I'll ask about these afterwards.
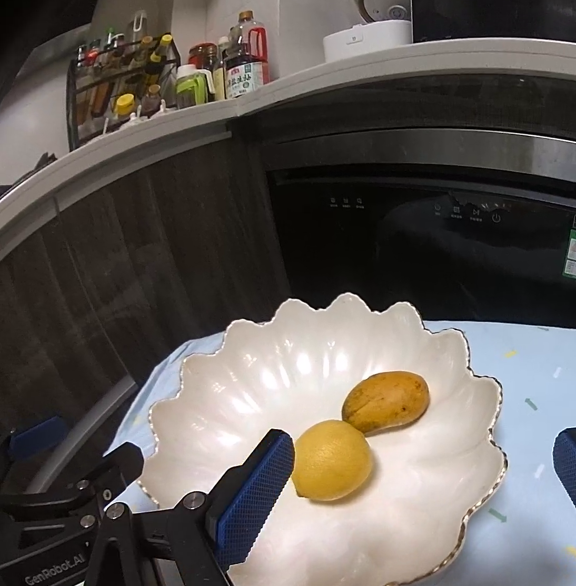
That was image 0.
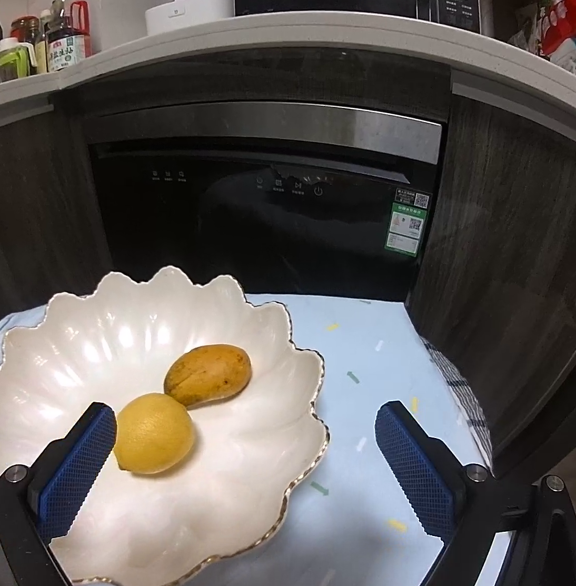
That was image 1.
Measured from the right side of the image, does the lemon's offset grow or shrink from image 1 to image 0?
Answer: shrink
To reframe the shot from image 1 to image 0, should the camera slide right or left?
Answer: left
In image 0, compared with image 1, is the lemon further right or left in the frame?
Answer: right
